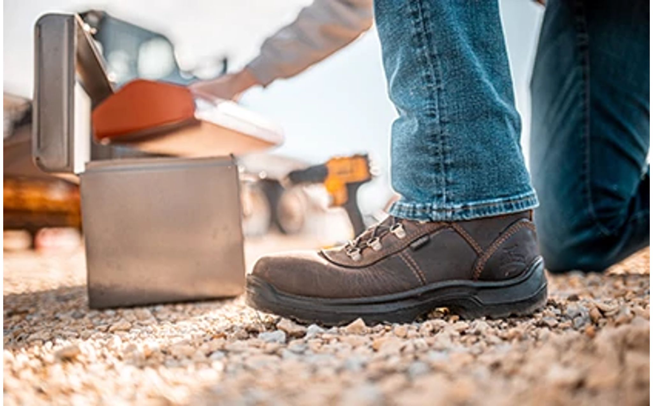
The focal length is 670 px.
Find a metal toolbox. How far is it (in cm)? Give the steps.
Pixel: (134, 188)
Opposite edges: (34, 34), (207, 298)
Apparent span = √((207 - 34)² + (298 - 34)²) = 316 px
Physical span ≈ 42.6 cm
Depth = focal length · physical span / apparent span = 670 · 42.6 / 316 = 90.3 cm
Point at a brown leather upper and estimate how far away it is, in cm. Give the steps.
Pixel: (409, 259)
Opposite edges: (254, 274), (535, 241)
Apparent span = √((535 - 254)² + (274 - 241)²) = 283 px
Physical span ≈ 28.7 cm
Depth = focal length · physical span / apparent span = 670 · 28.7 / 283 = 67.9 cm
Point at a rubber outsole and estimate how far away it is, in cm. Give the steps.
Pixel: (411, 301)
Opposite edges: (249, 303), (544, 293)
Apparent span = √((544 - 249)² + (303 - 293)²) = 295 px
Physical span ≈ 30.1 cm
Depth = focal length · physical span / apparent span = 670 · 30.1 / 295 = 68.4 cm
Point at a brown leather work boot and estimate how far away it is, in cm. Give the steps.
Pixel: (409, 274)
Opposite edges: (247, 290), (542, 261)
Apparent span = √((542 - 247)² + (290 - 261)²) = 296 px
Physical span ≈ 30.2 cm
Depth = focal length · physical span / apparent span = 670 · 30.2 / 296 = 68.4 cm
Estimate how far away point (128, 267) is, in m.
0.91
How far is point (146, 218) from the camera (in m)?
0.90
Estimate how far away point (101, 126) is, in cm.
102.5
